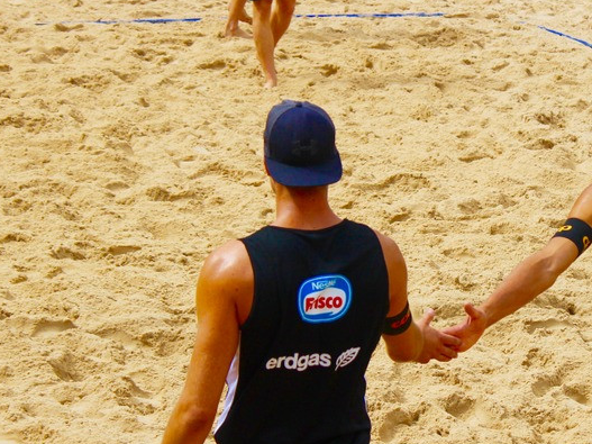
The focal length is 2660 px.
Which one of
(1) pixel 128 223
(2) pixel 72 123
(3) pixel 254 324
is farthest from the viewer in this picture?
(2) pixel 72 123

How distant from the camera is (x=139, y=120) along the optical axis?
44.0ft

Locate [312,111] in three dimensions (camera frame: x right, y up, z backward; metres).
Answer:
(0.03, 0.22, -5.26)

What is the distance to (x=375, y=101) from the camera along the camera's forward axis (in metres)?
14.2

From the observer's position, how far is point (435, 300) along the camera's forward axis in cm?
1003

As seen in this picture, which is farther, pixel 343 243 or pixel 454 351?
pixel 454 351

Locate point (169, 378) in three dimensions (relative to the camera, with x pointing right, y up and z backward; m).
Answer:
(-0.43, -0.53, -9.03)

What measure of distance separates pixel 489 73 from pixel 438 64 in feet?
1.51

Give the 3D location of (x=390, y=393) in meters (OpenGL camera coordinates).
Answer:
(0.31, -0.57, -8.78)

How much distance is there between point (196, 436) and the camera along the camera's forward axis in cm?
509

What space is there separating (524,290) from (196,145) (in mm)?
6561

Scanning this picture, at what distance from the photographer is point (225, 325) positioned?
5.00 meters

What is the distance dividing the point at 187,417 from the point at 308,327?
287mm

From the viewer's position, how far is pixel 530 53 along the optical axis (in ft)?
52.1

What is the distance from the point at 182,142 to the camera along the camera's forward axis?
1295cm

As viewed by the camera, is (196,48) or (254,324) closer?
(254,324)

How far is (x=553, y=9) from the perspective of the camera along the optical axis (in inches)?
722

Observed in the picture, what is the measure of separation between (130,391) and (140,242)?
2.16 meters

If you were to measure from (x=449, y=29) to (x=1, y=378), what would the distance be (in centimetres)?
831

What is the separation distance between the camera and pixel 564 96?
1438cm

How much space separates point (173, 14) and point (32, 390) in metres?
9.13

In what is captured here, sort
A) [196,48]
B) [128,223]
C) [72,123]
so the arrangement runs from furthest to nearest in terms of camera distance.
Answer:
1. [196,48]
2. [72,123]
3. [128,223]

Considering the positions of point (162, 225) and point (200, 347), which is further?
point (162, 225)
